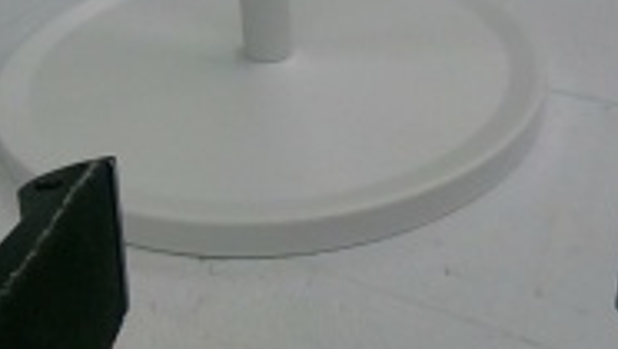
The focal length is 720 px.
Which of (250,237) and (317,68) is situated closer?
(250,237)

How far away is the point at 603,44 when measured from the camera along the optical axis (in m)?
0.30

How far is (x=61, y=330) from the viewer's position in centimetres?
8.1

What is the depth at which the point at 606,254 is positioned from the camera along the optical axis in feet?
0.65

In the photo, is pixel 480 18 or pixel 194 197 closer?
pixel 194 197

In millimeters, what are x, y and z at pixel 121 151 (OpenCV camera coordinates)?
(-59, -7, 226)

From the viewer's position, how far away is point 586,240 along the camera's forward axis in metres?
0.20

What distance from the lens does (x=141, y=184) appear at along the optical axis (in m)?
0.21

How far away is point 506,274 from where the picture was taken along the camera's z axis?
19.4 centimetres

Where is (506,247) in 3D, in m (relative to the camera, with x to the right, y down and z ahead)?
(0.055, 0.020, 0.202)

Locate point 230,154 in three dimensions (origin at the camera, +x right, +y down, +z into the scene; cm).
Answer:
(-2.4, -0.6, 22.4)

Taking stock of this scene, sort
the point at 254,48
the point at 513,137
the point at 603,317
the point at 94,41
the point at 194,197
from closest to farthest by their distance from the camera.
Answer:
the point at 603,317 → the point at 194,197 → the point at 513,137 → the point at 254,48 → the point at 94,41

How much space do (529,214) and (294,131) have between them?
0.08 m

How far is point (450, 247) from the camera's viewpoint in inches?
8.00

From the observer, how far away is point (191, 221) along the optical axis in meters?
0.20

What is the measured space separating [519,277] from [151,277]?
0.326 ft

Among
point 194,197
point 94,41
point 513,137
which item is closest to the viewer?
point 194,197

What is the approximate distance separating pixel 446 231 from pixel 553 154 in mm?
55

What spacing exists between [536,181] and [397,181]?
4.8 centimetres

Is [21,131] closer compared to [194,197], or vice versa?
[194,197]

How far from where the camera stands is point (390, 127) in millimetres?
233

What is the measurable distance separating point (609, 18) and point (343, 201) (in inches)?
7.31

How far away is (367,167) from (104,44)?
0.438 feet
